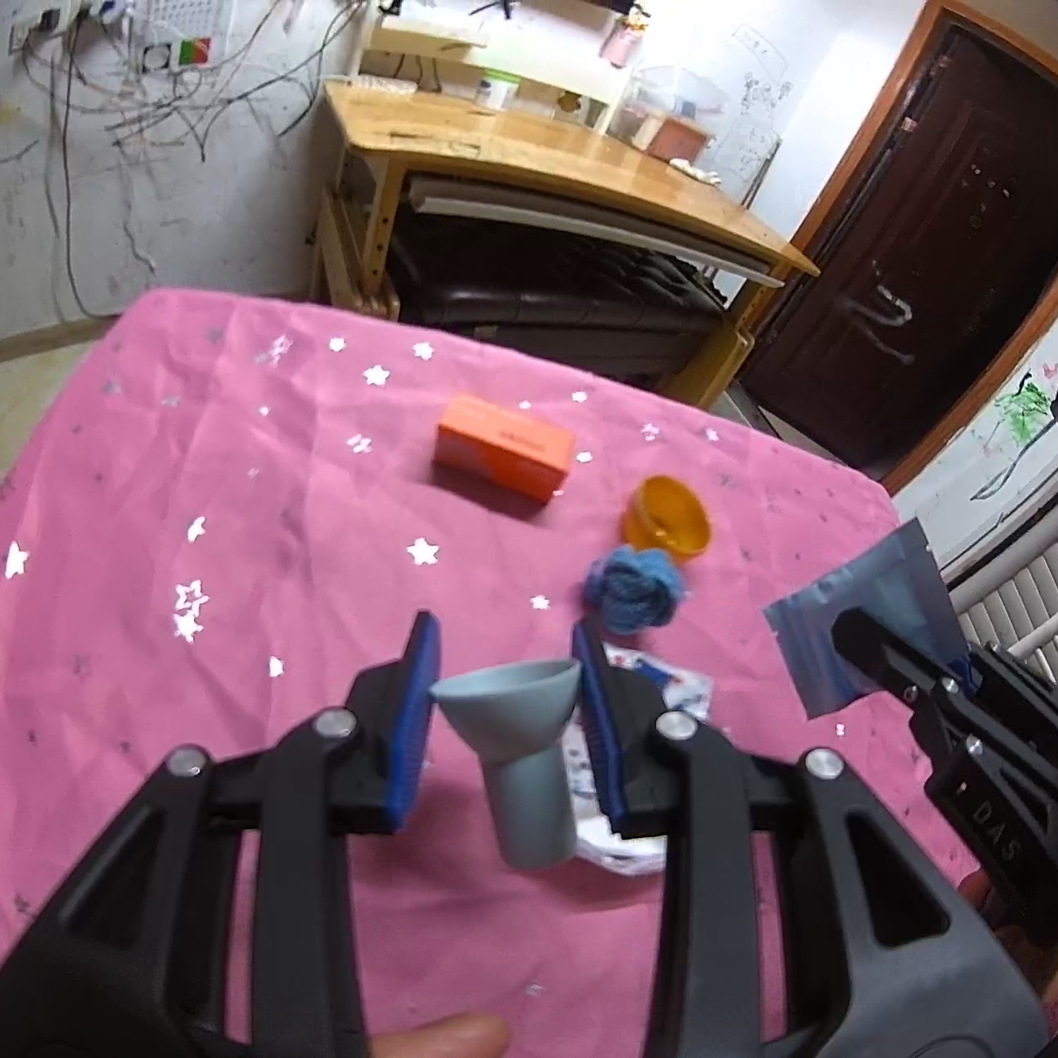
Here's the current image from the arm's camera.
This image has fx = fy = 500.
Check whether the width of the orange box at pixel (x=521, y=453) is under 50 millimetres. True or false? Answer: true
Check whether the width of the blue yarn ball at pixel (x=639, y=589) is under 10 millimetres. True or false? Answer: false
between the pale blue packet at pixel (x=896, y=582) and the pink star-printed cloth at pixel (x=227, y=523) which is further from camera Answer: pink star-printed cloth
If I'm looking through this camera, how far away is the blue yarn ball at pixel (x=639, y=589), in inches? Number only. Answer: 6.9
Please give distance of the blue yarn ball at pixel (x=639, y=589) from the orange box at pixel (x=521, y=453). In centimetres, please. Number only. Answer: 7.1
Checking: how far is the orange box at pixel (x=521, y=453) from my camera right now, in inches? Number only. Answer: 7.9
